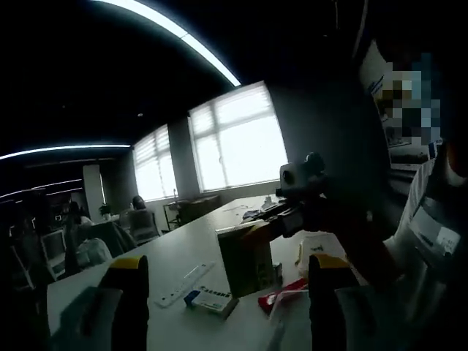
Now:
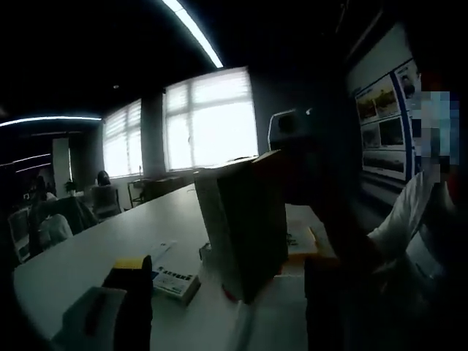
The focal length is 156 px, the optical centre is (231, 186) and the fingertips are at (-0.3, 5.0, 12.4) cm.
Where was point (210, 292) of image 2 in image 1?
[247, 307]
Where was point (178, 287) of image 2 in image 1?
[218, 303]
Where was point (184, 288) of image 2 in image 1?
[224, 304]
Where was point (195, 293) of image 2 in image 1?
[233, 308]
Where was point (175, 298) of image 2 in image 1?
[216, 313]
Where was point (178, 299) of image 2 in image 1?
[218, 313]
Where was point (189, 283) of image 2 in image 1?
[228, 299]
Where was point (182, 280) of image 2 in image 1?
[222, 297]
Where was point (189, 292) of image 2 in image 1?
[228, 307]
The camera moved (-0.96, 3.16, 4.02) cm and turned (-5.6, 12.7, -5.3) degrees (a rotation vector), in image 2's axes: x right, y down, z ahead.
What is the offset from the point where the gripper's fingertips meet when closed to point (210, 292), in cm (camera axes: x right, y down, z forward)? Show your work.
In image 1: (247, 307)
Lens distortion: too large to triangulate
Depth ≈ 29.0 cm
Right of the camera ≈ -4.6 cm
Down from the camera ≈ 24.0 cm
Offset = (right, down, depth) - fingertips = (-4.6, 24.0, 29.0) - (-0.3, 5.0, 12.4) = (-4.3, 19.0, 16.6) cm
If I closed now, would that point be between the fingertips? no
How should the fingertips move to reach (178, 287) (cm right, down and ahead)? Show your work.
In image 1: (218, 303)
Lens distortion: too large to triangulate
Depth ≈ 27.0 cm
Right of the camera ≈ -11.4 cm
Down from the camera ≈ 21.8 cm
Offset = (right, down, depth) - fingertips = (-11.4, 21.8, 27.0) - (-0.3, 5.0, 12.4) = (-11.1, 16.8, 14.6) cm
If I closed now, would that point be between the fingertips? no
